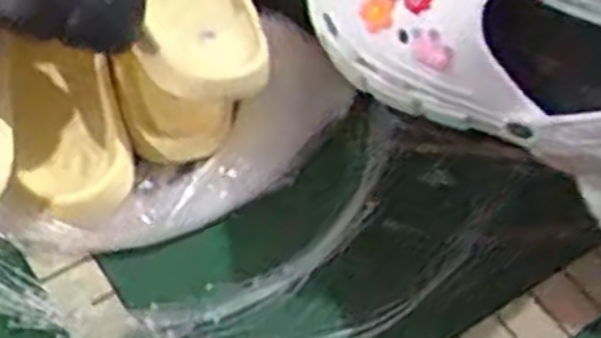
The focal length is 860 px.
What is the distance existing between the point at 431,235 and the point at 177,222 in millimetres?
194

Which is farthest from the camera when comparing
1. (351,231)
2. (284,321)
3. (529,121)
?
(351,231)

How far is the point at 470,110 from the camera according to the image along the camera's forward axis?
0.513 metres

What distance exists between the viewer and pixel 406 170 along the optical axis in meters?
0.639

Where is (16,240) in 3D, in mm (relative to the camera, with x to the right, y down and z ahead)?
(-189, 48, 560)

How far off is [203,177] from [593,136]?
0.251 m

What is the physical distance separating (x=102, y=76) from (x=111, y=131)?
0.157 ft

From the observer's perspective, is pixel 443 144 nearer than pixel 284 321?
No

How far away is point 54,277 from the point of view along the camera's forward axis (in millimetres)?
549

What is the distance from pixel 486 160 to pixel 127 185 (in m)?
0.266

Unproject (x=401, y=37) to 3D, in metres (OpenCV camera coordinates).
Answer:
(0.058, -0.077, 0.512)

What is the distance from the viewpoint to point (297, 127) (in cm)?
61.7

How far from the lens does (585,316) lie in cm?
58.4

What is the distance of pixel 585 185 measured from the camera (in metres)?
0.536

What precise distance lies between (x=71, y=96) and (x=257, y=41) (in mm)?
142

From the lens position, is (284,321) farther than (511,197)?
No

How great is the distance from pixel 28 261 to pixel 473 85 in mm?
304

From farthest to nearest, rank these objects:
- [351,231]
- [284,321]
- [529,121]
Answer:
[351,231]
[284,321]
[529,121]

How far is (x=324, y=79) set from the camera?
62.9 centimetres

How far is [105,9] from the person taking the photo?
0.494 metres

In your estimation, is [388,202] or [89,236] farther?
[388,202]

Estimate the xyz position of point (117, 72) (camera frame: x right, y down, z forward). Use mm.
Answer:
(-130, -68, 604)

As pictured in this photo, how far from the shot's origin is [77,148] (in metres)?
0.574
